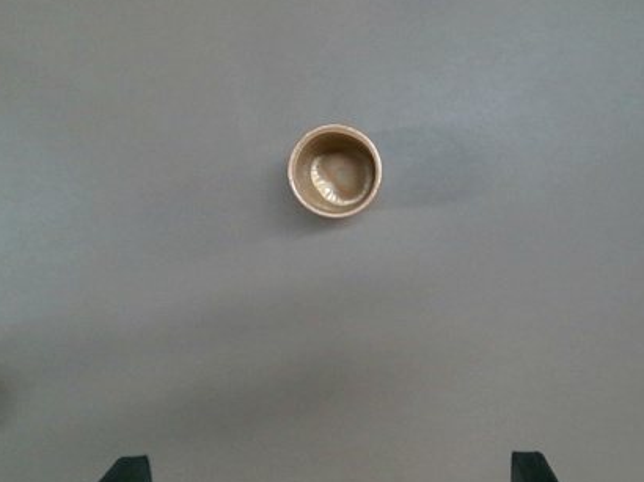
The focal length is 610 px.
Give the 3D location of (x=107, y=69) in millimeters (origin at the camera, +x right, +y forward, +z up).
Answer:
(-226, 663, 182)

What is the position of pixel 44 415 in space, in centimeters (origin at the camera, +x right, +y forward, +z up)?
(-31.1, 70.8, -19.7)

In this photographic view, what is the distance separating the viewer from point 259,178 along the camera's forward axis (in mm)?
659

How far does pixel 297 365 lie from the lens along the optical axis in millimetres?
674

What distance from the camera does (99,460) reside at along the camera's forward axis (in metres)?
0.707

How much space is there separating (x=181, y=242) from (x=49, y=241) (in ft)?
0.479

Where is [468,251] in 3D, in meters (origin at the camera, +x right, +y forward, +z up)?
(0.158, 0.643, -0.012)

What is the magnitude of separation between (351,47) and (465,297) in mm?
292

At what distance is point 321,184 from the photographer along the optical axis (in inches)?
24.69

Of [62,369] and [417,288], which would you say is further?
[62,369]

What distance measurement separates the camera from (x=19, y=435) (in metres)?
0.714

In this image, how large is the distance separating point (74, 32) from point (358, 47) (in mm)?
301

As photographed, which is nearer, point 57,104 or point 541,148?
point 541,148

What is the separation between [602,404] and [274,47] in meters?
0.524

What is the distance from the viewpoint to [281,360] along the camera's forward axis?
2.216ft

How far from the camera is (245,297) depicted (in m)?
0.673

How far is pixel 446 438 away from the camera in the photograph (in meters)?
0.665

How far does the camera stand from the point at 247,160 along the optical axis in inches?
25.91

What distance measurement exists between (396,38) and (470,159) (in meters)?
0.148

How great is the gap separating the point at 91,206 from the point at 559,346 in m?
0.531
